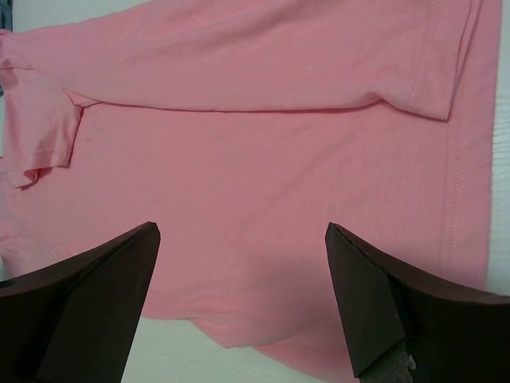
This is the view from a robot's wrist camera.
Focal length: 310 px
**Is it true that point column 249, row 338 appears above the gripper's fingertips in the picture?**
no

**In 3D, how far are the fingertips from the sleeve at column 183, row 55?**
22.3 centimetres

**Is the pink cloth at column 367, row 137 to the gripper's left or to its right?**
right

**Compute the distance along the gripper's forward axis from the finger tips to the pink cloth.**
8.1 centimetres

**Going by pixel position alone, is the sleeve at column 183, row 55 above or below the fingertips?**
above

